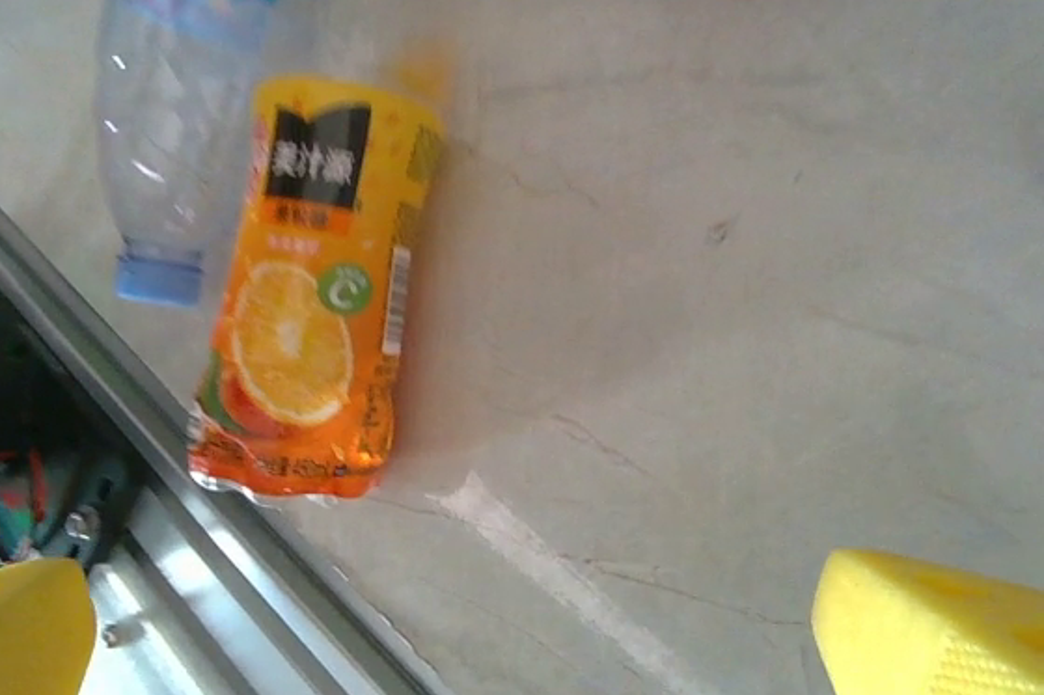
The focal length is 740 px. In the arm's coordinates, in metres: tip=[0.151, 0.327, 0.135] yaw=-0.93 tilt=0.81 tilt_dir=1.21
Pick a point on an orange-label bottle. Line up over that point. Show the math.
Orange-label bottle: pixel (308, 315)
Spot straight below the gripper: (678, 520)
Gap right in the image: about -0.088 m
Gap up in the image: about 0.058 m
Image right, in the arm's axes = (cos(yaw), sin(yaw)) = (cos(-0.93), sin(-0.93)) = (0.598, -0.802)
Image up, in the arm's axes = (-sin(yaw), cos(yaw)) = (0.802, 0.598)
Move = gap right * image right + gap up * image up = -0.088 * (0.598, -0.802) + 0.058 * (0.802, 0.598) = (-0.006, 0.105) m
Target = tip + move = (0.151, 0.327) + (-0.006, 0.105) = (0.145, 0.432) m
Length of the move = sqrt((-0.006)^2 + 0.105^2) = 0.105 m
Lined up before the move (within 0.02 m)? 0.105 >= 0.02, so no
